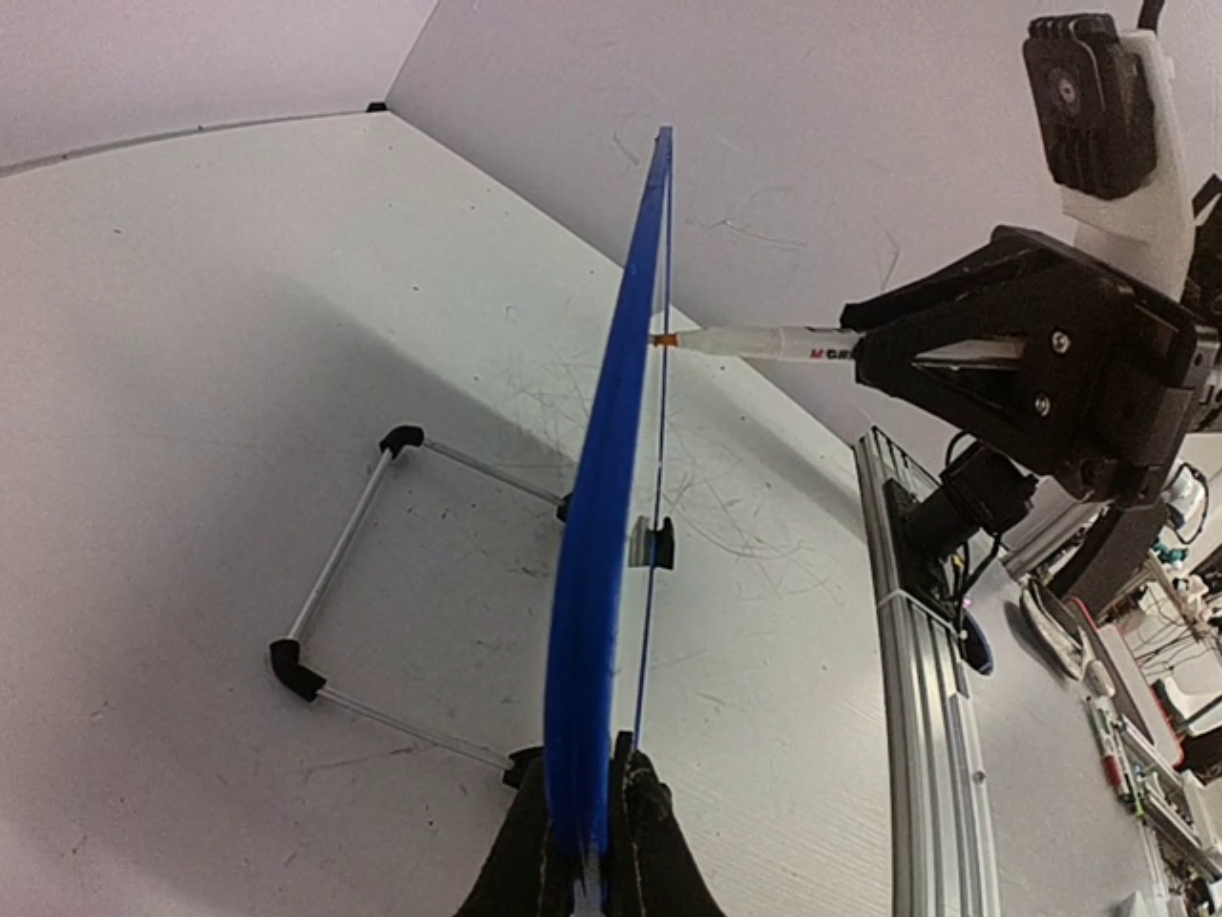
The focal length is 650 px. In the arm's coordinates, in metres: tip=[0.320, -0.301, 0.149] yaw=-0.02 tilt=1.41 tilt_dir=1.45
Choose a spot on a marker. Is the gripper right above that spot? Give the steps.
Marker: pixel (804, 344)
Going straight down, the gripper lands at: (369, 912)
Gap right in the image ≈ 0.044 m
Gap up in the image ≈ 0.115 m
Image right, in the arm's axes = (cos(yaw), sin(yaw)) = (cos(-0.02), sin(-0.02)) = (1.000, -0.020)
Image up, in the arm's axes = (-sin(yaw), cos(yaw)) = (0.020, 1.000)
Move = gap right × image right + gap up × image up = 0.044 × (1.000, -0.020) + 0.115 × (0.020, 1.000) = (0.046, 0.114) m
Target = tip + move = (0.320, -0.301) + (0.046, 0.114) = (0.366, -0.187) m
Length of the move = √(0.046² + 0.114²) = 0.123 m
Lined up (within 0.02 m)? 0.123 ≥ 0.02, so no
